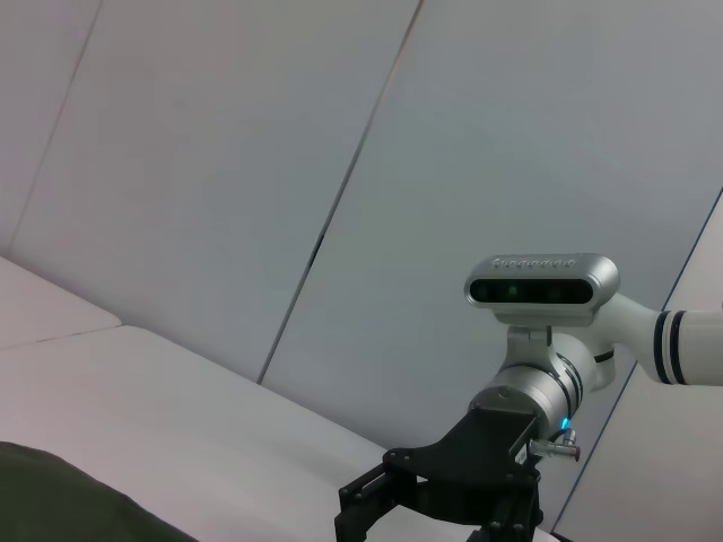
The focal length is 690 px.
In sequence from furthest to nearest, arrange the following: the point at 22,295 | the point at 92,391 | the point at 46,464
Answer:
1. the point at 22,295
2. the point at 92,391
3. the point at 46,464

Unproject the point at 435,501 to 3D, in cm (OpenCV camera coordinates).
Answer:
(4.6, 12.8, 39.0)

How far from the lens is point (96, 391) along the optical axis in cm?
64.6

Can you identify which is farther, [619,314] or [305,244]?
[305,244]

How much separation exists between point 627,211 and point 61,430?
609 mm

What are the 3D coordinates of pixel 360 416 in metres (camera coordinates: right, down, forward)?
(0.008, 0.172, 0.844)

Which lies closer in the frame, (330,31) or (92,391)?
(92,391)

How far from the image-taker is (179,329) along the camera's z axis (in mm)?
889

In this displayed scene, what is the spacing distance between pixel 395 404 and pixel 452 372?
80 mm

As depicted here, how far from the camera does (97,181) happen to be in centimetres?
90.2

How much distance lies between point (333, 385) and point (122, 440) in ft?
1.050

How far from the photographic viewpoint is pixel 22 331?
709 millimetres

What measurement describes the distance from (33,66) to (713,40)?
820 mm

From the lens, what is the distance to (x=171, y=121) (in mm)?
879

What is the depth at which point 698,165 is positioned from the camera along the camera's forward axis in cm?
75.1

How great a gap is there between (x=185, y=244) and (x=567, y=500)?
0.558 metres

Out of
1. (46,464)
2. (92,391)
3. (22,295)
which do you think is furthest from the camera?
(22,295)

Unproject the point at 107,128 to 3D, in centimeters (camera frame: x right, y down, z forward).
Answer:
(-31.7, -19.1, 89.5)

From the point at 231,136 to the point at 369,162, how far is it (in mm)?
181

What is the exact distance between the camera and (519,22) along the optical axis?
0.786 metres

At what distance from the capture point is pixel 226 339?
34.53 inches

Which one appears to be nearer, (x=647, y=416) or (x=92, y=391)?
(x=92, y=391)

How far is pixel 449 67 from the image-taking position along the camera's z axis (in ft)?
2.636
